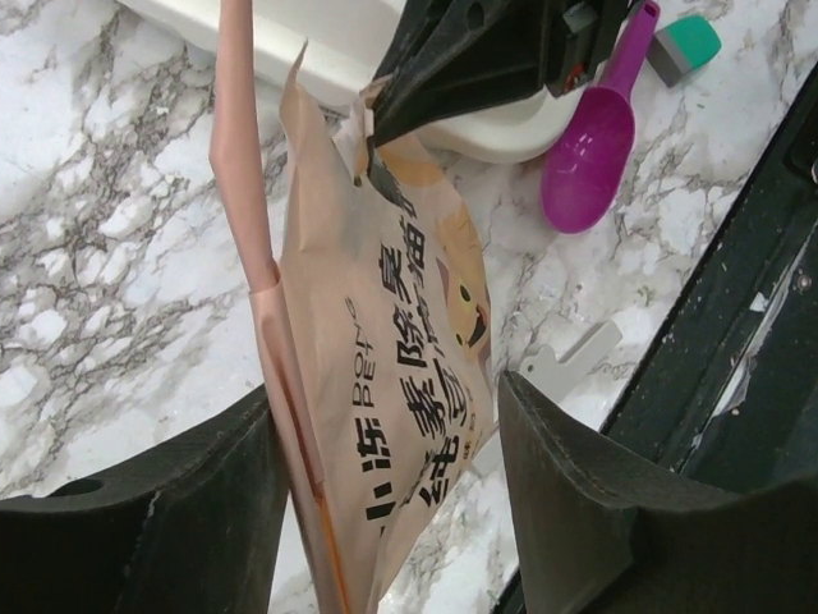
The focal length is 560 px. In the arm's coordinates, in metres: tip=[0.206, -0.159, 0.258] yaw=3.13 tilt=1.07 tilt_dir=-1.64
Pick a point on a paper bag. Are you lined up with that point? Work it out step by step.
Paper bag: at (377, 307)
Spot straight below the gripper: (396, 385)
Gap right in the picture: about -0.005 m
Gap up in the picture: about 0.023 m
Picture right, in the arm's axes = (cos(yaw), sin(yaw)) = (cos(3.13), sin(3.13)) = (-1.000, 0.012)
Picture up, in the arm's axes = (-sin(yaw), cos(yaw)) = (-0.012, -1.000)
Move = gap right * picture right + gap up * picture up = -0.005 * (-1.000, 0.012) + 0.023 * (-0.012, -1.000) = (0.005, -0.023) m
Goal = tip + move = (0.206, -0.159) + (0.005, -0.023) = (0.211, -0.182) m
Distance to move = sqrt(0.005^2 + (-0.023)^2) = 0.024 m
Lined up (within 0.02 m)? 0.024 >= 0.02, so no
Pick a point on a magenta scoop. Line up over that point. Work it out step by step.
Magenta scoop: at (591, 150)
Spot straight below the gripper: (396, 385)
Gap right in the picture: about 0.161 m
Gap up in the picture: about 0.195 m
Picture right, in the arm's axes = (cos(yaw), sin(yaw)) = (cos(3.13), sin(3.13)) = (-1.000, 0.012)
Picture up, in the arm's axes = (-sin(yaw), cos(yaw)) = (-0.012, -1.000)
Move = gap right * picture right + gap up * picture up = 0.161 * (-1.000, 0.012) + 0.195 * (-0.012, -1.000) = (-0.163, -0.193) m
Goal = tip + move = (0.206, -0.159) + (-0.163, -0.193) = (0.043, -0.352) m
Distance to move = sqrt((-0.163)^2 + (-0.193)^2) = 0.253 m
Lined up before the move (within 0.02 m)? 0.253 >= 0.02, so no
